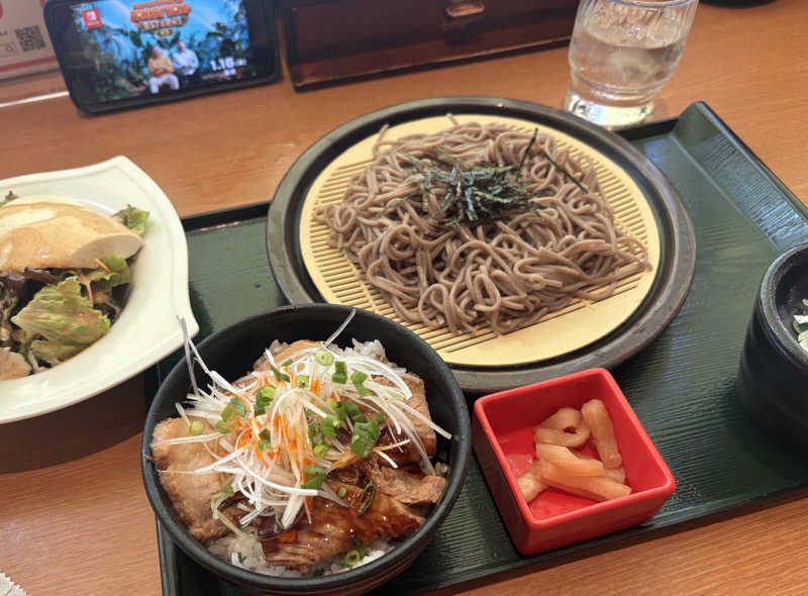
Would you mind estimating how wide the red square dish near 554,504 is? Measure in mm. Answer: 94mm.
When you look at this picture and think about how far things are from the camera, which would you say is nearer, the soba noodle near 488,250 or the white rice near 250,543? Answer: The white rice.
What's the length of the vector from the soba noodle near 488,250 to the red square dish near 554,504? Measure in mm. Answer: 154mm.
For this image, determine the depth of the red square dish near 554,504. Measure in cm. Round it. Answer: 42cm.
